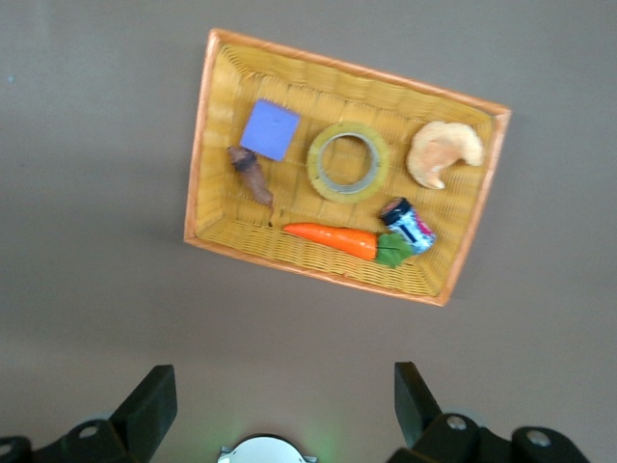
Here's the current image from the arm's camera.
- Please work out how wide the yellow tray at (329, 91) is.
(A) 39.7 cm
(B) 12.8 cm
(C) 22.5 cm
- A
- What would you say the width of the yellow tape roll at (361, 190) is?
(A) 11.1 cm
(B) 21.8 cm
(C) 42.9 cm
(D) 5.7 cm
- A
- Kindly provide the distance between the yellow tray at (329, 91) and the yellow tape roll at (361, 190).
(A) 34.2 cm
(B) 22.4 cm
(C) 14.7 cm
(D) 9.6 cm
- C
